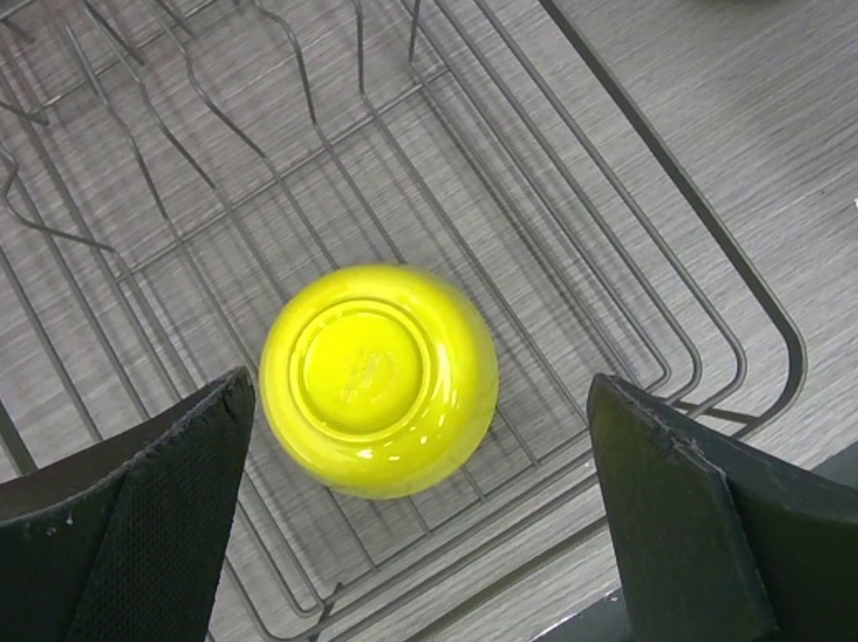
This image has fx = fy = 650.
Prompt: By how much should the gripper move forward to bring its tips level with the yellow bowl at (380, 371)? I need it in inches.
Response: 2.7 inches.

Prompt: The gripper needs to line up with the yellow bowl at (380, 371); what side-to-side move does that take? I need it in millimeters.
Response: 21 millimeters left.

